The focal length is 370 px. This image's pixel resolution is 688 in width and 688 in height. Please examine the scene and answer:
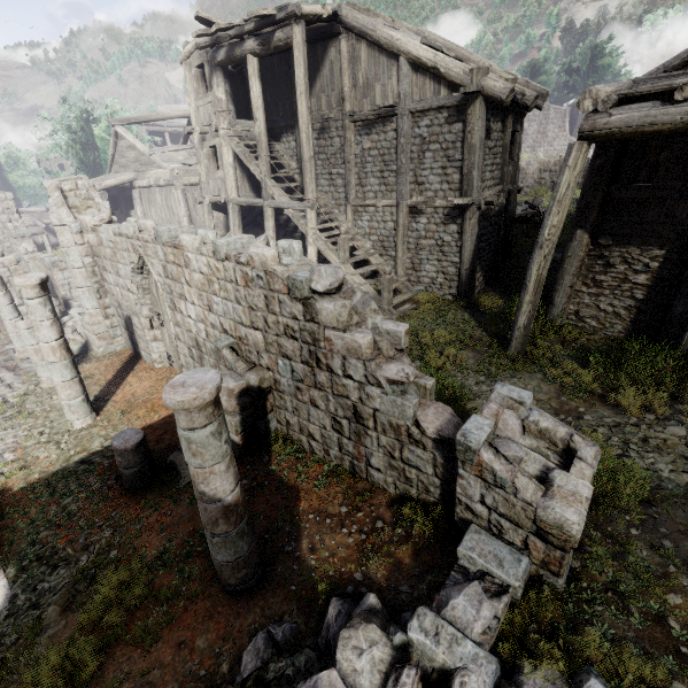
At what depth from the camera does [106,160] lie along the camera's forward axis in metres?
31.1

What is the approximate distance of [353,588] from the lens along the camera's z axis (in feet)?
15.4

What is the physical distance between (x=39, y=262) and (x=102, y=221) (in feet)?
39.3

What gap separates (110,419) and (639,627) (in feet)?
34.9

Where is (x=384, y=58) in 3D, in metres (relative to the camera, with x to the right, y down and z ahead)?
(1.30, -9.34, 12.08)

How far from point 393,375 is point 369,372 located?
0.38m

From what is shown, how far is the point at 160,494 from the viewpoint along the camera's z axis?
6858mm

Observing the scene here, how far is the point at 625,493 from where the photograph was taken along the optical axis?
206 inches

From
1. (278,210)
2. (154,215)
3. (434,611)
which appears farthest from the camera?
(154,215)

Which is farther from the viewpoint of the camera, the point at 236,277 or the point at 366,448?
the point at 236,277

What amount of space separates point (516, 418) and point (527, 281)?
504 centimetres

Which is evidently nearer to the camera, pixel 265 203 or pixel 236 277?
pixel 236 277

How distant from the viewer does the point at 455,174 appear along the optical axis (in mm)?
11876

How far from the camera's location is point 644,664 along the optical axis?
141 inches

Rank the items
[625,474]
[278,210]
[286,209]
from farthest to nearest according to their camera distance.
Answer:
[278,210]
[286,209]
[625,474]

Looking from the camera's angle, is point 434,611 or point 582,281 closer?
point 434,611

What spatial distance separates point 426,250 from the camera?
1334cm

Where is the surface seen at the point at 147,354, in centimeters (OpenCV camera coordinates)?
(-639, 34, 1184)

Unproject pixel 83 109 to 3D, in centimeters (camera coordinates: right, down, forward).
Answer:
(-2091, -1876, 2918)

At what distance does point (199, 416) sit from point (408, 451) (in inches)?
128

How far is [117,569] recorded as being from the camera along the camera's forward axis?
565 cm

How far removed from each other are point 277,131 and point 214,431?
51.8 ft

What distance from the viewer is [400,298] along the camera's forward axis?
526 inches
